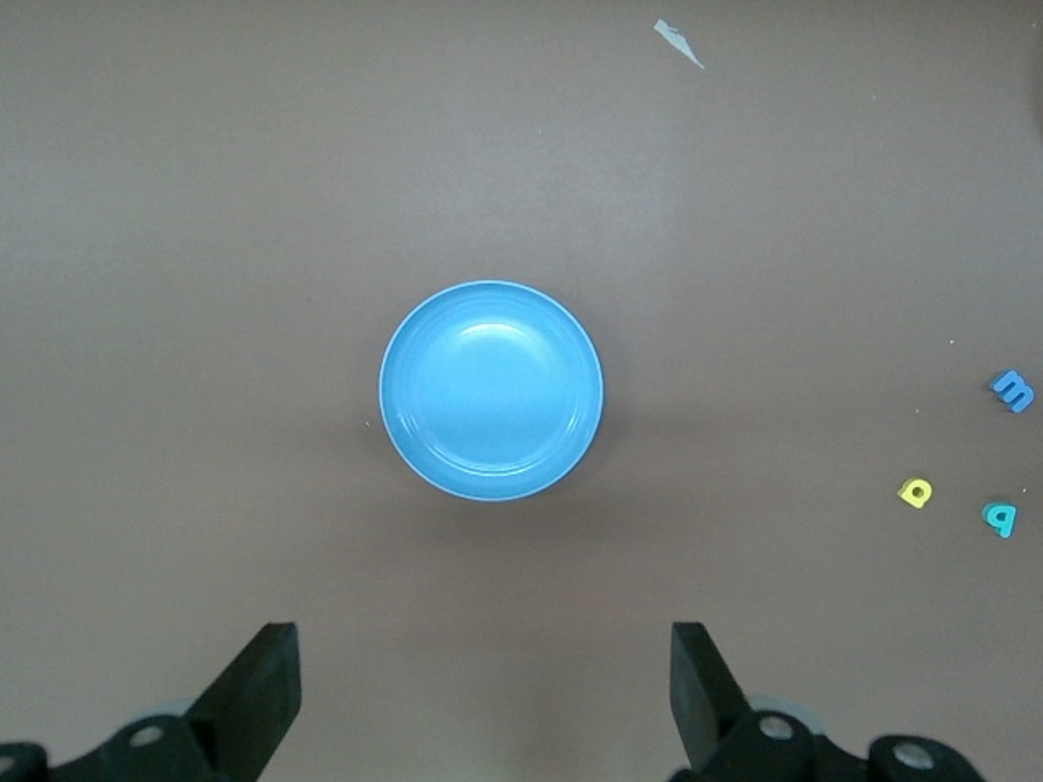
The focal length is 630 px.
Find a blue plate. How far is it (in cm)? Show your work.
Location: (491, 373)
Opposite edges: (380, 391), (602, 391)
Apparent size = 602 - 380 = 222 px
Physical size ≈ 19.5 cm
Depth = focal length * physical size / apparent size = 630 * 19.5 / 222 = 55.3 cm
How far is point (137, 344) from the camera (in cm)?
57.7
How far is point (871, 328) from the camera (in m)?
0.567
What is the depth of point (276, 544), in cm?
60.8
